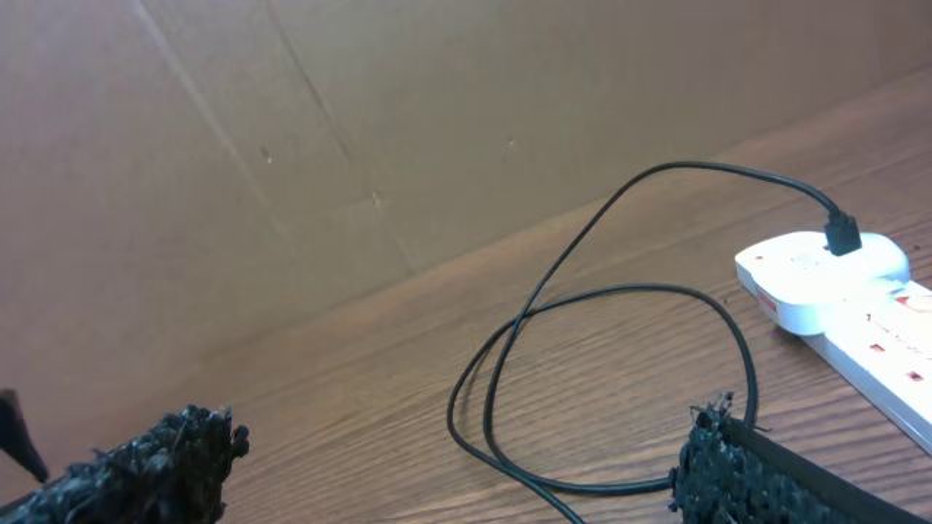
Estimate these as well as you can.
To grasp the white adapter at 846,300, the jaws have to slide right.
Along the gripper's pointing direction, the white adapter at 846,300 lies ahead of the fingertips by 15.6 cm.
